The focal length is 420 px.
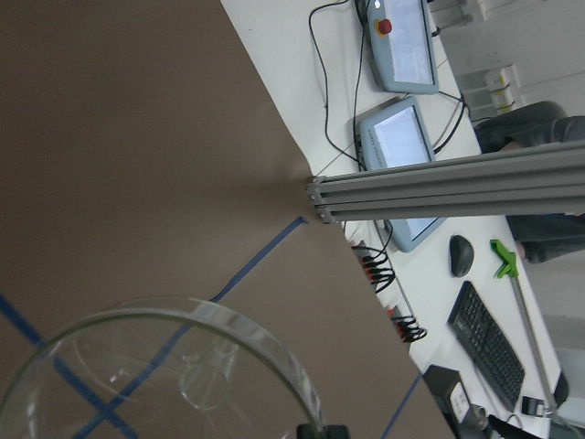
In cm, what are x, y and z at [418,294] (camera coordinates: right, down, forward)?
(26.0, 15.0, 87.8)

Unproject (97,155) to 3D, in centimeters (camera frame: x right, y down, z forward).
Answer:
(-19.4, -6.5, 42.2)

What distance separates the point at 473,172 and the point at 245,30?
374mm

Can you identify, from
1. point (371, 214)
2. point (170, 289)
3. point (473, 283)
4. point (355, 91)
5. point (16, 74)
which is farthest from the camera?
point (473, 283)

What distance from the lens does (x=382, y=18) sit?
843 mm

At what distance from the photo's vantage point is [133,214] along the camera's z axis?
0.45 m

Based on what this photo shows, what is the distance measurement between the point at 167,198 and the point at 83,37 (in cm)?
17.7

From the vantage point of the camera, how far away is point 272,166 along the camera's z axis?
58.5cm

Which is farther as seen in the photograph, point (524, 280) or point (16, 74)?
point (524, 280)

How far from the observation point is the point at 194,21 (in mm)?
504

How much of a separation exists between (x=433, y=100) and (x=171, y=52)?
2.191 feet

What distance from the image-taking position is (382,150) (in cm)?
82.2

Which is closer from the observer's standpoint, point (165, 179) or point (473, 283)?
point (165, 179)

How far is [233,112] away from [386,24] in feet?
1.52

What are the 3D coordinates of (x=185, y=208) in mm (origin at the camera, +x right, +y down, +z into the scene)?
(-123, -14, 487)

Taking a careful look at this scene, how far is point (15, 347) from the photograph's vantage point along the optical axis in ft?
1.21

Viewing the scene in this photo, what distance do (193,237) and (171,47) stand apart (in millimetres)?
218

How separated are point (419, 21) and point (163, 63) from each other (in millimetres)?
667

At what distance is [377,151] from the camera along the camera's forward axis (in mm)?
813

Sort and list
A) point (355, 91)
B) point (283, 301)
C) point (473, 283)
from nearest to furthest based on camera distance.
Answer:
1. point (283, 301)
2. point (355, 91)
3. point (473, 283)

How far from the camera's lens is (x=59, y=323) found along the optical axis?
0.39m

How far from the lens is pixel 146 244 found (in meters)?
0.46

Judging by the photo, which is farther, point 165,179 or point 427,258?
point 427,258
